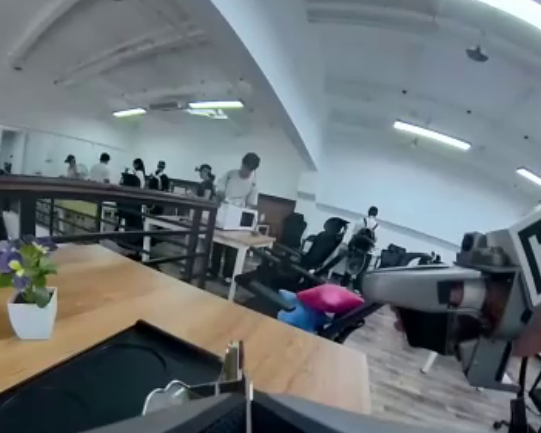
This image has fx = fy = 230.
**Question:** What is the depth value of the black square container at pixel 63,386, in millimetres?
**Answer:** 118 mm

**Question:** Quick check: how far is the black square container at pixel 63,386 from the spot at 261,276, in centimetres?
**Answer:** 169.2 cm

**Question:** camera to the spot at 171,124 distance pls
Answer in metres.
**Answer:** 5.447 m

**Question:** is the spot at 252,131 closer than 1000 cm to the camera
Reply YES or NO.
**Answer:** YES

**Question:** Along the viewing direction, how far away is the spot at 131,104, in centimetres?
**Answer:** 491.4 cm

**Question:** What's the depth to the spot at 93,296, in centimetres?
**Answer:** 39.5 cm

